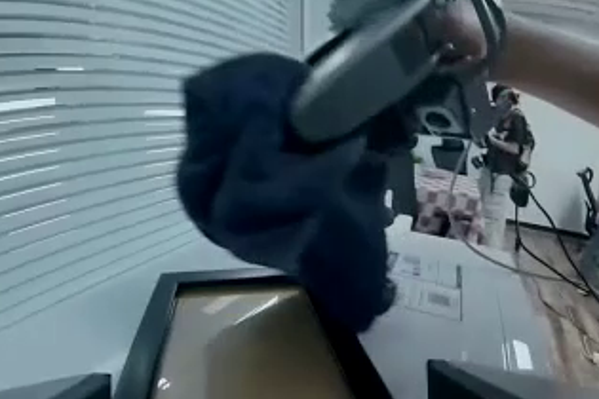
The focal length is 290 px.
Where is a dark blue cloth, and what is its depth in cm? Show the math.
Position in the image: (299, 209)
Opposite edges: (225, 247), (354, 137)
Span in pixels = √((354 - 225)² + (247 - 137)²) = 170 px
Actual span ≈ 7.8 cm
Depth = focal length · actual span / span in pixels = 290 · 7.8 / 170 = 13.3 cm
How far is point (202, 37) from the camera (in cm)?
44.0
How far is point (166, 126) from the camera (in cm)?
43.0
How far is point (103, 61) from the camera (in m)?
0.33
